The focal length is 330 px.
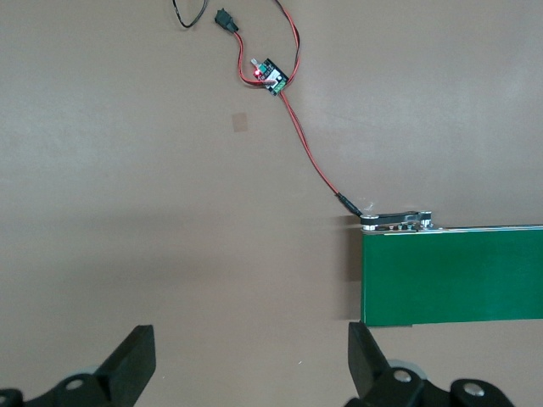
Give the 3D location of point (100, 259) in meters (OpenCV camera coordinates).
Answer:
(-0.297, 0.089, 0.559)

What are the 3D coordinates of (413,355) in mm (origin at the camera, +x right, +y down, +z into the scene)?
(259, 276, 605)

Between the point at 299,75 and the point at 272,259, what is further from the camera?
the point at 272,259

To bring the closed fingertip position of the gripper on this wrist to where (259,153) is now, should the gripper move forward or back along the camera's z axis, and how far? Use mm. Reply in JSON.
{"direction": "forward", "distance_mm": 379}

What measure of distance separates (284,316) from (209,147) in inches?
12.60

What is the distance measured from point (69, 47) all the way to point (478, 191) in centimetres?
71.0

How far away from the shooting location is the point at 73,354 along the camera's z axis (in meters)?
0.58

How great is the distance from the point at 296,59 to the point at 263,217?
0.855ft

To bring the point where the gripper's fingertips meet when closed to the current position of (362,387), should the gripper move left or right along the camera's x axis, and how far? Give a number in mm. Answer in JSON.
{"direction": "right", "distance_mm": 45}

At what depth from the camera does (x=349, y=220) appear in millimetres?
563

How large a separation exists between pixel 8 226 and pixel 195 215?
1.031ft

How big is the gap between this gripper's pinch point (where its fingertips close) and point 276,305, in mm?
431

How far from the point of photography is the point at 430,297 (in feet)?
1.68

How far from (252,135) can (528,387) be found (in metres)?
0.70

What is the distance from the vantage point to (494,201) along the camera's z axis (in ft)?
1.86

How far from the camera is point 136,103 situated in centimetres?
52.6

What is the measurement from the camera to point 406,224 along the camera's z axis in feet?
1.69

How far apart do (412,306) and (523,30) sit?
47.8 centimetres

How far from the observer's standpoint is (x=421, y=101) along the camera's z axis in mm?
539

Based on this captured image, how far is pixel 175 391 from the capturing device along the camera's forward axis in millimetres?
597

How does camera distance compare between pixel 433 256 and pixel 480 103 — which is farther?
pixel 480 103

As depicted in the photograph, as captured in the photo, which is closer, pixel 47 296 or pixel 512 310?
pixel 512 310

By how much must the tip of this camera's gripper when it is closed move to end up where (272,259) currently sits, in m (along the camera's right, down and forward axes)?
(0.008, 0.027, 0.404)

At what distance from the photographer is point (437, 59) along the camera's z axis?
530 millimetres

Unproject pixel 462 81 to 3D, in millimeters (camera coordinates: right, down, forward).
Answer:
(311, -206, 537)
